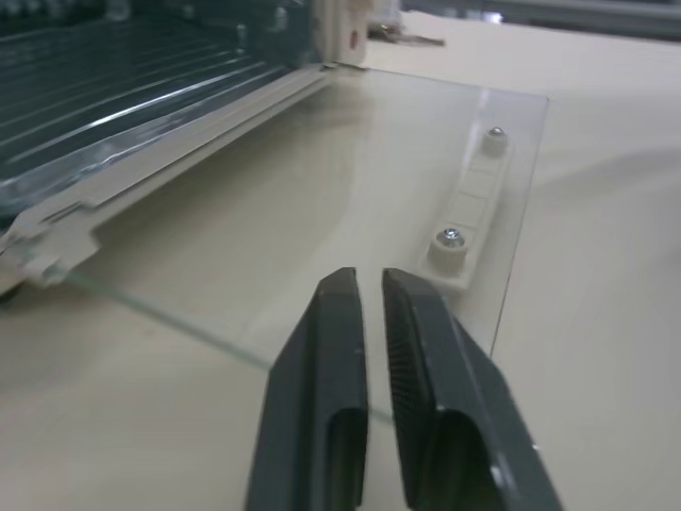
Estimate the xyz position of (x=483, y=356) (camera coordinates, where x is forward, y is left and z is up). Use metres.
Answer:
(0.068, -0.023, -0.016)

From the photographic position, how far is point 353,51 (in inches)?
13.11

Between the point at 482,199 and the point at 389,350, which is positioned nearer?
the point at 389,350

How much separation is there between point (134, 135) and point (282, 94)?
0.312ft

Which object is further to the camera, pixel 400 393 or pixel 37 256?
pixel 37 256

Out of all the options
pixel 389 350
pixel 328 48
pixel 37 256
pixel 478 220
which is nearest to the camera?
pixel 389 350

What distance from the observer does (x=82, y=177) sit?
149 mm

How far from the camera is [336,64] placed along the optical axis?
12.66 inches

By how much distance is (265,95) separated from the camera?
0.23 metres

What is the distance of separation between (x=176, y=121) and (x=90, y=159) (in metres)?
0.05

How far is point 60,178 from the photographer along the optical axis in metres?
0.15

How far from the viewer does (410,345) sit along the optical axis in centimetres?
6.9

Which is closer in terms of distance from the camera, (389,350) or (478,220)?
(389,350)

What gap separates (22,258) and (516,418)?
14.2cm

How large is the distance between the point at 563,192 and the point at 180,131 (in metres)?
0.20

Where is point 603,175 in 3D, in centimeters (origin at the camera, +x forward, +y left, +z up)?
(24.6, -15.6, 4.9)

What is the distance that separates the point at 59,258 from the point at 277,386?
0.346ft

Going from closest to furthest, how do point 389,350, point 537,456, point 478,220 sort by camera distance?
point 537,456
point 389,350
point 478,220

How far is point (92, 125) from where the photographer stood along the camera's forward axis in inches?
7.54

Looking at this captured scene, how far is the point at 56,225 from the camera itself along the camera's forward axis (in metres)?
0.13

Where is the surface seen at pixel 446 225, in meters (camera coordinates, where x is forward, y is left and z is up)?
(0.176, -0.044, 0.013)

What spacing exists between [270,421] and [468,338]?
0.04m

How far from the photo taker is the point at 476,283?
16.6 centimetres
